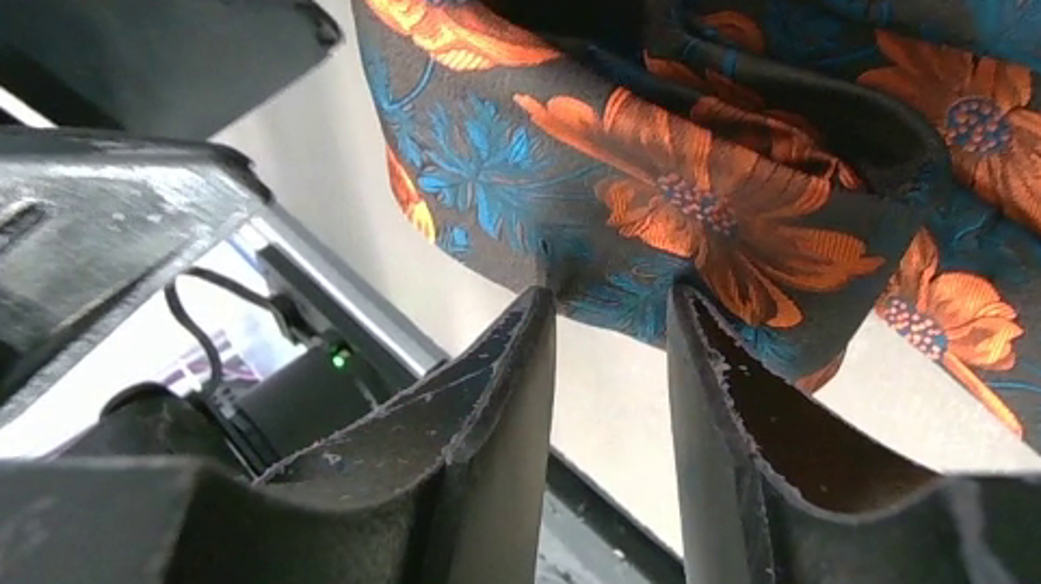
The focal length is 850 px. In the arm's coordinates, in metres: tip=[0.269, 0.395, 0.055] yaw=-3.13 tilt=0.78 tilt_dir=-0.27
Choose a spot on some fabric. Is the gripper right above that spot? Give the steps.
Fabric: at (966, 70)
Going straight down, the gripper lands at: (610, 301)
Offset right in the picture ≈ 0.036 m
Offset up in the picture ≈ 0.047 m
Picture right, in the arm's axes = (cos(yaw), sin(yaw)) = (cos(-3.13), sin(-3.13)) = (-1.000, -0.012)
Picture up, in the arm's axes = (-sin(yaw), cos(yaw)) = (0.012, -1.000)
Move = offset right × picture right + offset up × picture up = 0.036 × (-1.000, -0.012) + 0.047 × (0.012, -1.000) = (-0.035, -0.047) m
New position = tip + move = (0.269, 0.395) + (-0.035, -0.047) = (0.234, 0.348) m
Length of the move = √((-0.035)² + (-0.047)²) = 0.059 m
Lined up (within 0.02 m)? 0.059 ≥ 0.02, so no
